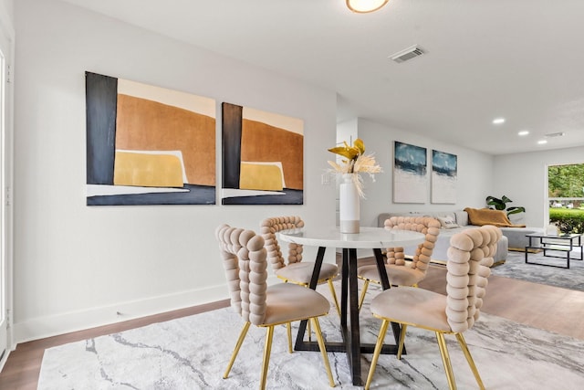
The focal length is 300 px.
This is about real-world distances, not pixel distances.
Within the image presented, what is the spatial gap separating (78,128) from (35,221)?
0.71 meters

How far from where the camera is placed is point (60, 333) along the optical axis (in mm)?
2074

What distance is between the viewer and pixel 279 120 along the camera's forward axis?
3266mm

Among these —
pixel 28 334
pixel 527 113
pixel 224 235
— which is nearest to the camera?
pixel 224 235

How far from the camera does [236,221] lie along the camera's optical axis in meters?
2.95

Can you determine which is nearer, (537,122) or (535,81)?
(535,81)

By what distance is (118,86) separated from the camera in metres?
2.31

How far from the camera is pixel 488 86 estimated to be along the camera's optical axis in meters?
3.52

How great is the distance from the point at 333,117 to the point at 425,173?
3.28 meters

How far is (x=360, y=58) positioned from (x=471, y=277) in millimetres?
2389

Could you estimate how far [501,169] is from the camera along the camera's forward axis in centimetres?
841

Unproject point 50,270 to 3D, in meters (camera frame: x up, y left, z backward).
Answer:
(-0.52, 1.66, -2.07)

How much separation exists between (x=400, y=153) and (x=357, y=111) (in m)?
1.49

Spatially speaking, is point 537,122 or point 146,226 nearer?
point 146,226

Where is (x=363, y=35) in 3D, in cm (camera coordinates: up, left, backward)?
(133, -59, -249)

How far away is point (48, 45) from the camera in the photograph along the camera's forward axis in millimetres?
2090

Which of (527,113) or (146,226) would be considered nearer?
(146,226)

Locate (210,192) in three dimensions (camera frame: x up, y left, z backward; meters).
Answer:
(0.03, 0.75, -2.75)

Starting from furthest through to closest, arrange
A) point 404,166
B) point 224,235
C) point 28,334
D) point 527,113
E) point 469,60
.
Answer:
point 404,166, point 527,113, point 469,60, point 28,334, point 224,235

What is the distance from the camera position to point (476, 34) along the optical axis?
243 cm

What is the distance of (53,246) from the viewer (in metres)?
2.08

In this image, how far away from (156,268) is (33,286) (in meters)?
0.77

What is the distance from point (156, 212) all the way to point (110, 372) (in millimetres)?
1205
